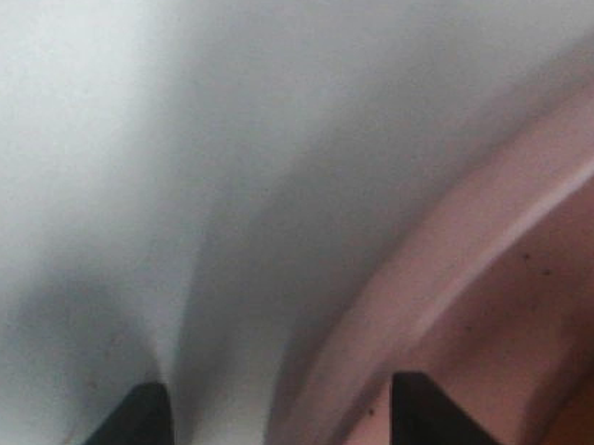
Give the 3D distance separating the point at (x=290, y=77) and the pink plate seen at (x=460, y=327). About 2.1 in.
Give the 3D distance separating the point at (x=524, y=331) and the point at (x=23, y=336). About 3.4 in.
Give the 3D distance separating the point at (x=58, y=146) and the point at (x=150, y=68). About 0.7 in.
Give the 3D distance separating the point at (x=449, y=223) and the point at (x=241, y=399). About 1.9 in.
